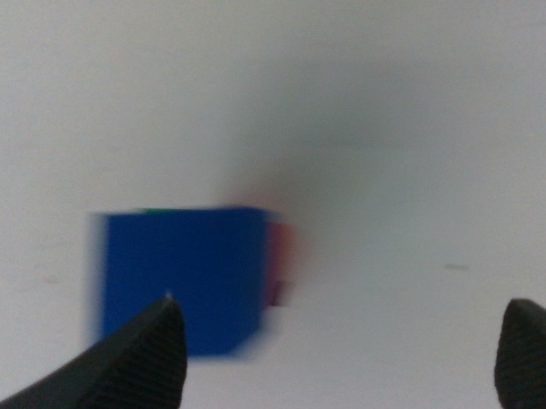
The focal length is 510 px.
**Question:** How far must the arm move sideways so the gripper is aligned with the blue cube at (180, 280)?
**Answer:** Left 5.3 cm

**Question:** how far is the blue cube at (180, 280) in front of gripper along the direction its pointing
**Answer:** 5.9 cm

